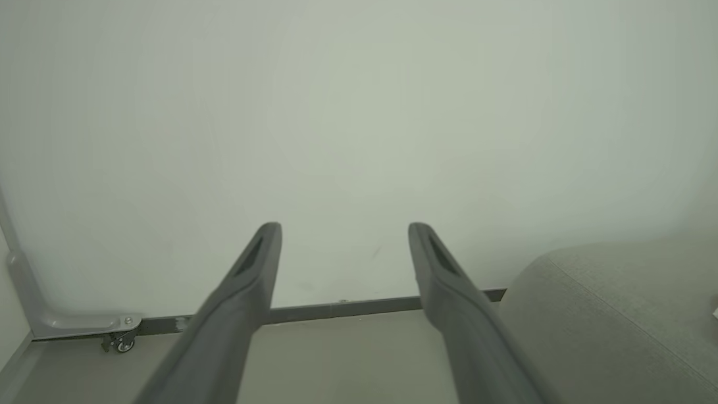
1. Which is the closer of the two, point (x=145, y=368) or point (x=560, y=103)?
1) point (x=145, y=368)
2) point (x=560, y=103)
1
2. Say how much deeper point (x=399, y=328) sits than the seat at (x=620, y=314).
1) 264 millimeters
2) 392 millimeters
2
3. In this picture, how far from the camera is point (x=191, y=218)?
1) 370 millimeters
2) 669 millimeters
2
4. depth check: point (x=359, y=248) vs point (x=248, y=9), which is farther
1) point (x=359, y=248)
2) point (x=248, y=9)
1
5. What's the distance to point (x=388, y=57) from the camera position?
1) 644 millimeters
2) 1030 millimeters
1
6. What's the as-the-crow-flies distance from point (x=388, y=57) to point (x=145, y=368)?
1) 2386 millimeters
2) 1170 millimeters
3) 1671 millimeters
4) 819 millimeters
4
